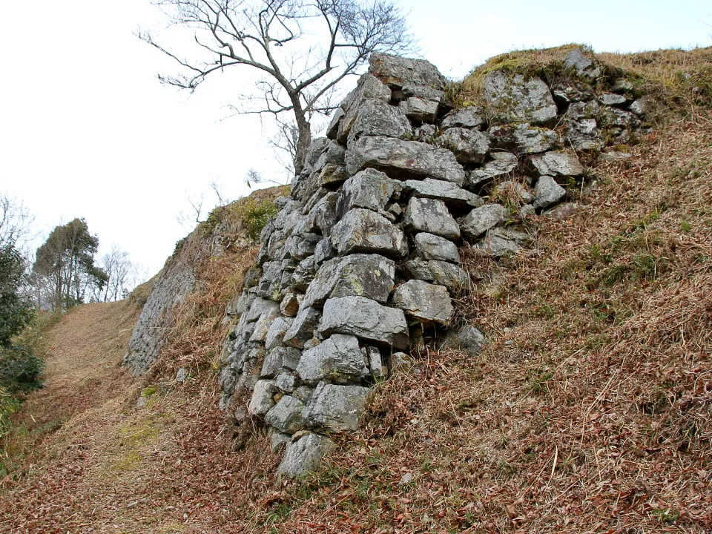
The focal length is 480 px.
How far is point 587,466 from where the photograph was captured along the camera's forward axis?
11.4ft

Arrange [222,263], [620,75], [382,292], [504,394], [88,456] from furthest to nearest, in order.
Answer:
[222,263] > [620,75] > [88,456] > [382,292] > [504,394]

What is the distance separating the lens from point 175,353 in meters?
8.95

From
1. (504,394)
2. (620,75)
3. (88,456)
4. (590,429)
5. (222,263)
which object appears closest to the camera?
(590,429)

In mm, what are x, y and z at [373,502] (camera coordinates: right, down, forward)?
(147, 1986, 4035)

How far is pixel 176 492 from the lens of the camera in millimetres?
5379

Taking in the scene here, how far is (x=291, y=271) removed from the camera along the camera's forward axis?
7.12 metres

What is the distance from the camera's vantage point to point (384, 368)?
207 inches

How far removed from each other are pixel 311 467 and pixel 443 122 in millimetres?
5317

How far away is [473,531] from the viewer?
3391 mm

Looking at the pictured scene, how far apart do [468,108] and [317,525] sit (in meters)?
6.17

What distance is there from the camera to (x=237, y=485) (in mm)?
5082

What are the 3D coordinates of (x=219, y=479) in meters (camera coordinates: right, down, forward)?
(-1.53, 2.39, 5.38)

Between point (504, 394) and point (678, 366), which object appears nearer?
point (678, 366)

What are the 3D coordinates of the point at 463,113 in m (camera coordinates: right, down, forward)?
(1.68, -2.39, 7.45)

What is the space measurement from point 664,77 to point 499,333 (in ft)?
19.2

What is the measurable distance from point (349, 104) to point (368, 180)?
2.33 meters

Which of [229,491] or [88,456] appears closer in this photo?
[229,491]

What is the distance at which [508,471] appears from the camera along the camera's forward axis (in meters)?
3.75

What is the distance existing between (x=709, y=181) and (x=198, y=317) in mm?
8808

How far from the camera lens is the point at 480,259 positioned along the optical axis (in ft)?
20.6

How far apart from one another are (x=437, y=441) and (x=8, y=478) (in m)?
5.64

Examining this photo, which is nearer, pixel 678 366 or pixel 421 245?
pixel 678 366
